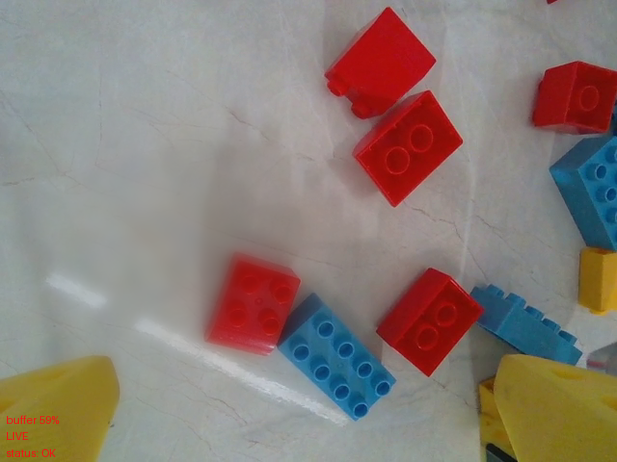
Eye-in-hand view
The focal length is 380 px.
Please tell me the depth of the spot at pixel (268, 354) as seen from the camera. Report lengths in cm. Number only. 20.2
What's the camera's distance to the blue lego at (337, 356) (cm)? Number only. 19.1
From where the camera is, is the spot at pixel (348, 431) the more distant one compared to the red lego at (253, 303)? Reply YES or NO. YES
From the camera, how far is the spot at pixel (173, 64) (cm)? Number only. 16.7
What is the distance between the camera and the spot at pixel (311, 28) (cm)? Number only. 17.9
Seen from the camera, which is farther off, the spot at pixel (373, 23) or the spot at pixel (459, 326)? spot at pixel (459, 326)
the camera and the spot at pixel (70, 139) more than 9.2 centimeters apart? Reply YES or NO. YES
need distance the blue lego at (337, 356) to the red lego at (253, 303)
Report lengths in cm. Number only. 5.3
